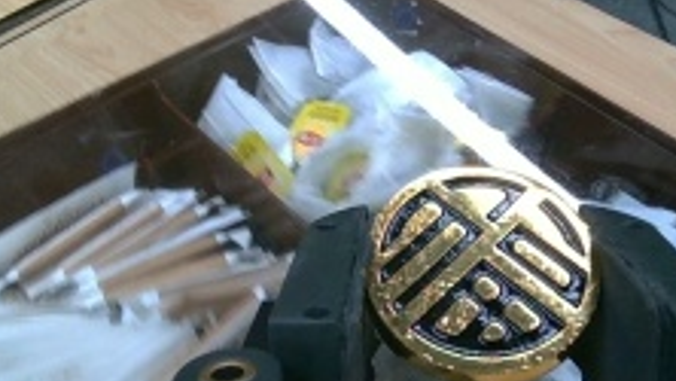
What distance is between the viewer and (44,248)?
0.258 metres

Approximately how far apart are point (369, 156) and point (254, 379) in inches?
7.99

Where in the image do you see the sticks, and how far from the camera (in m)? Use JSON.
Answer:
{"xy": [129, 257], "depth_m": 0.254}

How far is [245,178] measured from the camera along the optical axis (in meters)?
0.263

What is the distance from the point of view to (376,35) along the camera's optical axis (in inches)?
13.10

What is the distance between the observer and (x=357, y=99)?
0.291 metres

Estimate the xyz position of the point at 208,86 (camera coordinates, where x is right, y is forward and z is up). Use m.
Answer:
(-0.056, 0.303, 0.046)

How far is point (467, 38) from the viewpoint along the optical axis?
1.016ft

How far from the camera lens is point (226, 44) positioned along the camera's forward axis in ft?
1.003

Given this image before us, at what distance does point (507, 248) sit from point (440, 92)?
210 mm

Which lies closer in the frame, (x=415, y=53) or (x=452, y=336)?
(x=452, y=336)

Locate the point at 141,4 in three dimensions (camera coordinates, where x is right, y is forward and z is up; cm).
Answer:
(-12.1, 43.5, 11.6)

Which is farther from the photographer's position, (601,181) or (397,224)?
(601,181)

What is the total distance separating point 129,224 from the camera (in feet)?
0.877

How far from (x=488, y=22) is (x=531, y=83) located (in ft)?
0.445

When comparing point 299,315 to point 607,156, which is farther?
point 607,156

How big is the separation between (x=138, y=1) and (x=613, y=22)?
0.301 metres

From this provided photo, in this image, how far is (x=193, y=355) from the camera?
208mm
